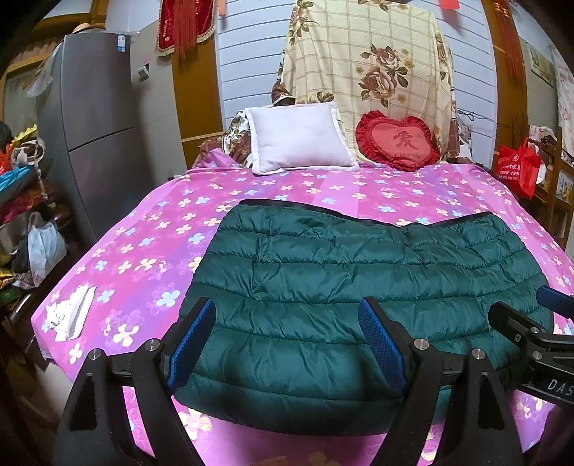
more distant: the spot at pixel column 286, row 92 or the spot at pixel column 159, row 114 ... The spot at pixel column 159, row 114
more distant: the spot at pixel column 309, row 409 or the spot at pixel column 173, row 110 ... The spot at pixel column 173, row 110
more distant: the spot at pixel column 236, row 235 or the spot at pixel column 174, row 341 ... The spot at pixel column 236, row 235
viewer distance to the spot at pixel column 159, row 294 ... 0.31 metres
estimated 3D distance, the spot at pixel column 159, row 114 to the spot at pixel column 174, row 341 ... 1.69 metres
